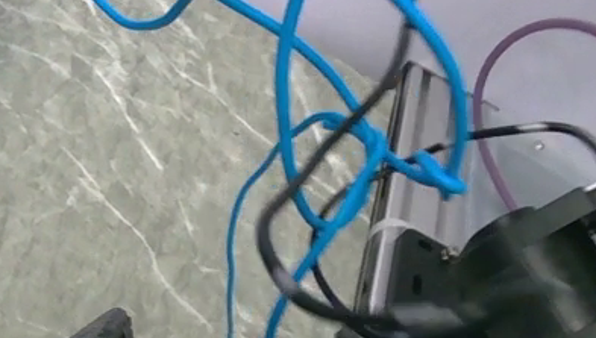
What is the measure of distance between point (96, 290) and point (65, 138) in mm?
97

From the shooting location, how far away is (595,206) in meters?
0.28

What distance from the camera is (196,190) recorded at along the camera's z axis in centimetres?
39.2

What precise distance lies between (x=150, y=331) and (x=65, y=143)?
0.12m

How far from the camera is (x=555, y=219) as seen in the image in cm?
28.0

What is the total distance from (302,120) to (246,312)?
6.62 inches

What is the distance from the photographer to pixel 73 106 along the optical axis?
1.271 ft

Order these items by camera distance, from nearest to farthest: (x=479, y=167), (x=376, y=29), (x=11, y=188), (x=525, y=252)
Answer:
(x=525, y=252), (x=11, y=188), (x=479, y=167), (x=376, y=29)

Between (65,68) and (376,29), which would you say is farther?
(376,29)

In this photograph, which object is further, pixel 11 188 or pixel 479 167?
pixel 479 167

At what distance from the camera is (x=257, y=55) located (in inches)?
19.58

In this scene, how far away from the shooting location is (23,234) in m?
0.32

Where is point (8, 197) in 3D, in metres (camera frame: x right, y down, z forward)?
(-0.150, 0.015, 0.330)

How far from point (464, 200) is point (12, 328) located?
0.34 m

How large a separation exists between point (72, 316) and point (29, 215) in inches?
2.35

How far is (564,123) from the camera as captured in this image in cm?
59.3

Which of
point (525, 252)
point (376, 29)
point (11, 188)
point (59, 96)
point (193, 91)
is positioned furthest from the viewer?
point (376, 29)

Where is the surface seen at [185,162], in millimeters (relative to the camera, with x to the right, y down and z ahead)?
(-69, -3, 401)

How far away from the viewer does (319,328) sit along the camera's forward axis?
0.37 m

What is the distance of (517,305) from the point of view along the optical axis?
0.908ft

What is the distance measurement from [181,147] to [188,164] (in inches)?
0.51

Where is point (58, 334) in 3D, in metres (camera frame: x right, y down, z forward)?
(-0.114, 0.078, 0.298)
